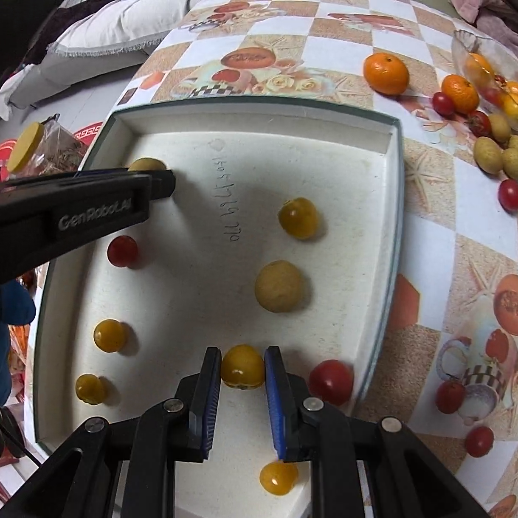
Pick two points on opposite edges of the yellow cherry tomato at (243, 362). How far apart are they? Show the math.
Actual size ≈ 2.1 cm
Edge pixels: (243, 344), (243, 388)
Apparent size = 388 − 344 = 44 px
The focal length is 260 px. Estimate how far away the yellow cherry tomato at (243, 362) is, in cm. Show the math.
Depth = focal length × actual size ÷ apparent size = 260 × 2.1 ÷ 44 = 12.4 cm
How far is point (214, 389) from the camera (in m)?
0.094
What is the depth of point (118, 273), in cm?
17.1
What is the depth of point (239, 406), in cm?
14.1
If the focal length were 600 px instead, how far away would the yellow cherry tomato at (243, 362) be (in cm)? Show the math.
Depth = focal length × actual size ÷ apparent size = 600 × 2.1 ÷ 44 = 28.6 cm
